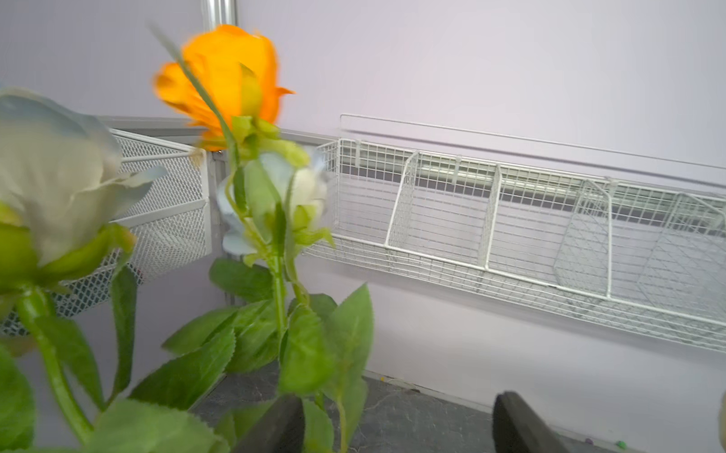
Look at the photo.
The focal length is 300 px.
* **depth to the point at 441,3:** 0.391 metres
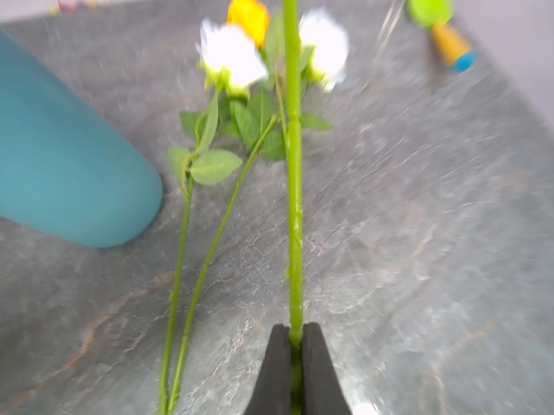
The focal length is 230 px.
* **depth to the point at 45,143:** 0.145 metres
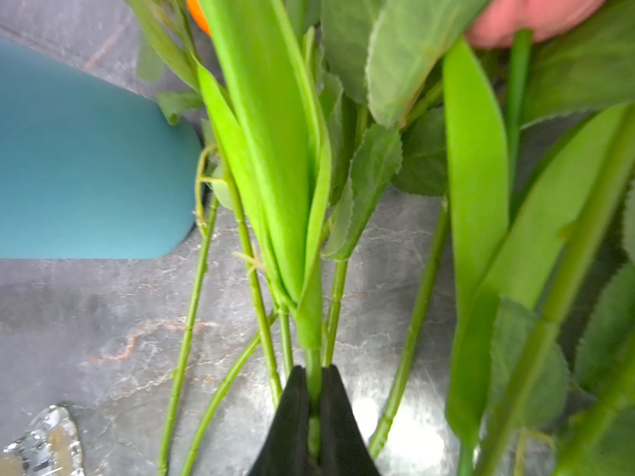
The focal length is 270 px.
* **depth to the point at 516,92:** 0.076 metres
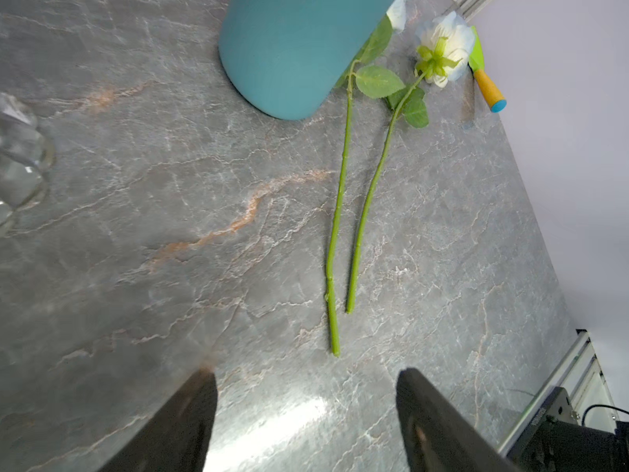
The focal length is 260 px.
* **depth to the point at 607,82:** 0.480 metres
